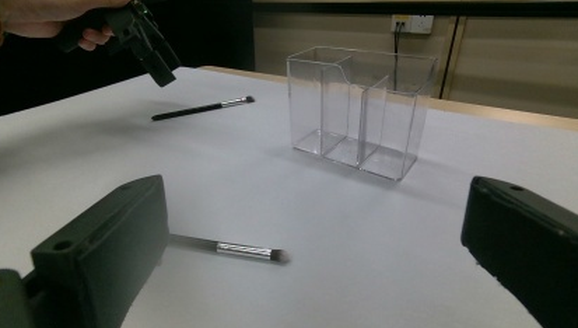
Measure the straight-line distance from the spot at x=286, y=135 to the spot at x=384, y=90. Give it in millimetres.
~153 millimetres
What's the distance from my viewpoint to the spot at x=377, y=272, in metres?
~0.201 metres
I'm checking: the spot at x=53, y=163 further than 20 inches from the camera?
nope
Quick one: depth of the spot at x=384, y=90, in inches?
~9.9 inches
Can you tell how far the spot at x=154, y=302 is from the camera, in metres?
~0.190 metres
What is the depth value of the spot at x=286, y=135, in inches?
~14.9 inches
